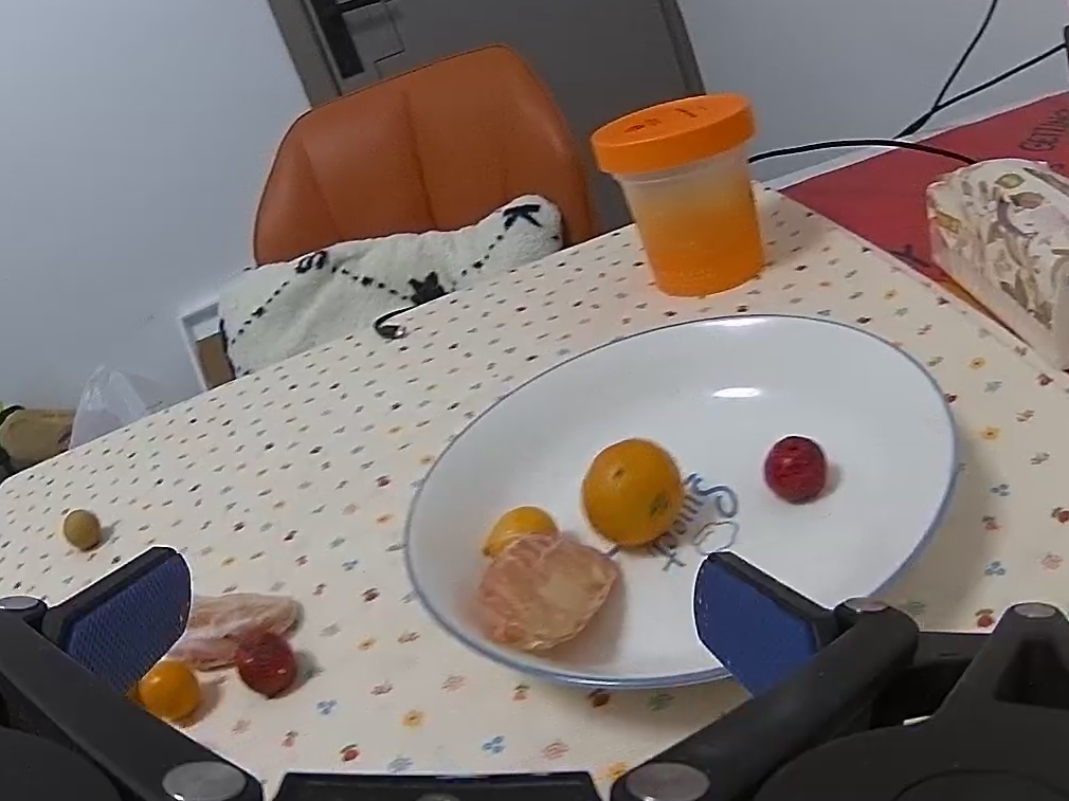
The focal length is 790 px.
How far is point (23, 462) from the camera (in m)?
1.74
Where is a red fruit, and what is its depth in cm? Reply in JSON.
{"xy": [795, 467], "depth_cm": 26.8}
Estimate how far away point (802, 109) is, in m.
1.34
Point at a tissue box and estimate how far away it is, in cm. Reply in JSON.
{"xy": [1051, 258], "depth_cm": 25.5}
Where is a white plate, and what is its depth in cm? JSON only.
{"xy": [881, 366], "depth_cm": 27.6}
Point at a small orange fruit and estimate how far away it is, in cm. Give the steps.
Pixel: (520, 525)
Endpoints: (484, 539), (550, 515)
Size in pixels = √((550 − 484)² + (539 − 515)²) = 70 px
Real size ≈ 2.7 cm
Distance from the camera = focal length × real size ÷ size in pixels = 790 × 2.7 ÷ 70 = 30.5 cm
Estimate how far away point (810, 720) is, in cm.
6.4
